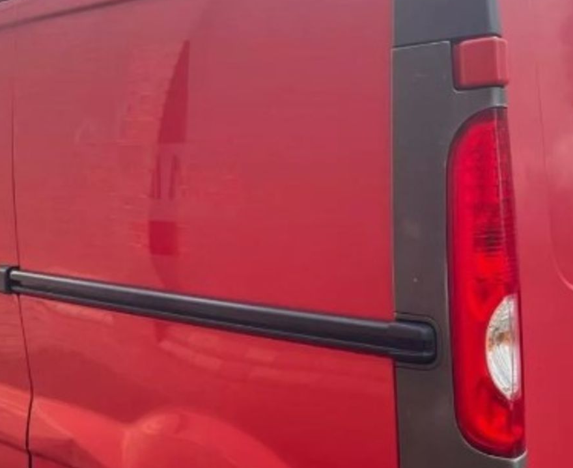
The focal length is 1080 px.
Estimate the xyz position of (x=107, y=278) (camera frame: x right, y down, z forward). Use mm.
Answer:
(-462, 115, 2783)

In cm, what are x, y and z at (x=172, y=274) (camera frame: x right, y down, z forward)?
(-27, 10, 256)

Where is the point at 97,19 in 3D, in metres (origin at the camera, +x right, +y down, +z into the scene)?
(-0.48, -0.54, 2.80)

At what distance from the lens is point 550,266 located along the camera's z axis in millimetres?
2017

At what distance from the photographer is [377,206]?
2.05 m

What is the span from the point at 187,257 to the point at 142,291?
0.68 feet

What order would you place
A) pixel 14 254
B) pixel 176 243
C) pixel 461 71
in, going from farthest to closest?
pixel 14 254, pixel 176 243, pixel 461 71

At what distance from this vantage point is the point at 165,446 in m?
2.59

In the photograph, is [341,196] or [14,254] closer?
[341,196]

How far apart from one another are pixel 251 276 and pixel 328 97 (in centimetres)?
43

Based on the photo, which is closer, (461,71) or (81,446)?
(461,71)

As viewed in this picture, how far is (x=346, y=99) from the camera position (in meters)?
2.11

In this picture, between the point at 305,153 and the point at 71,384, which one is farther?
the point at 71,384

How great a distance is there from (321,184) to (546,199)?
443mm

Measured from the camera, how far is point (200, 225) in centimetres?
247

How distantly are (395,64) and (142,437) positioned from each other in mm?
1204

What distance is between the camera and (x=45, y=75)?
9.86ft

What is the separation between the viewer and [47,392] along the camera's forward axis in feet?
10.2

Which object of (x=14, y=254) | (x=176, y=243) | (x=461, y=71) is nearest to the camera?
(x=461, y=71)

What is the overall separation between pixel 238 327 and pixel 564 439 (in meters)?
0.74

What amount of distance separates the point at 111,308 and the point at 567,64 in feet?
4.32

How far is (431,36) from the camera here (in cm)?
195

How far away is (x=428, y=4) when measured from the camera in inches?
76.9
